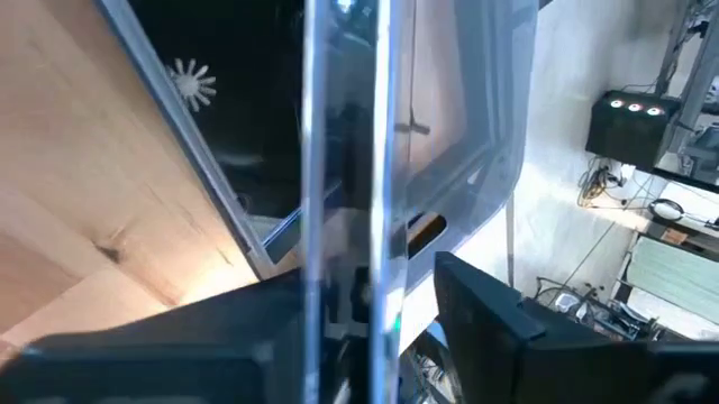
**What is the distance between the camera and pixel x=617, y=136?
(1) 1.23 m (2) 2.58 m**
2

**How far does pixel x=169, y=367 lie from the point of view of this shot?
(1) 0.04 m (2) 0.02 m**
1

**What depth would a depth sensor at the camera report for pixel x=647, y=271?
(1) 4.02 m (2) 1.61 m (3) 6.35 m (4) 2.54 m**
1

**Can you measure pixel x=692, y=70 to pixel x=617, y=136?
(1) 0.63 m (2) 0.96 m**
1

**How far is pixel x=692, y=70 from where the picture was taken?
(1) 2.47 m (2) 5.59 m (3) 8.41 m (4) 3.72 m**
1

**please estimate depth for pixel x=684, y=130
(1) 4.73 m (2) 1.38 m (3) 2.56 m**
3

**Looking at this photo, what's the depth of pixel x=243, y=377?
(1) 0.11 m (2) 0.06 m (3) 0.04 m (4) 0.02 m**
3

